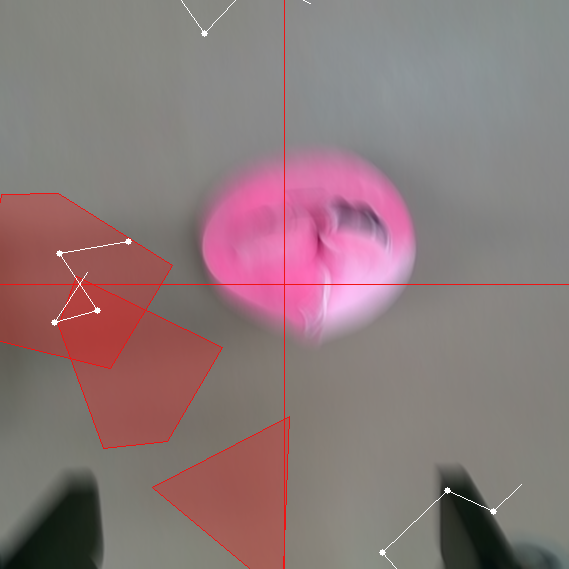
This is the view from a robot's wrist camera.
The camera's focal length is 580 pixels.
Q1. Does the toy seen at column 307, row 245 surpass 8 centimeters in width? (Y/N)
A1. Y

